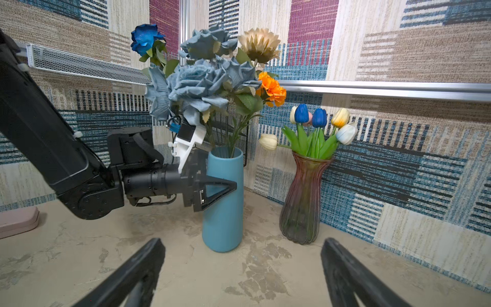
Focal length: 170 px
Left or right: where is the blue vase at column 223, row 212 relative to the jaws?
left

The blue vase at column 223, row 212 — how far ahead of the fingertips along the approach axis?
approximately 209 mm

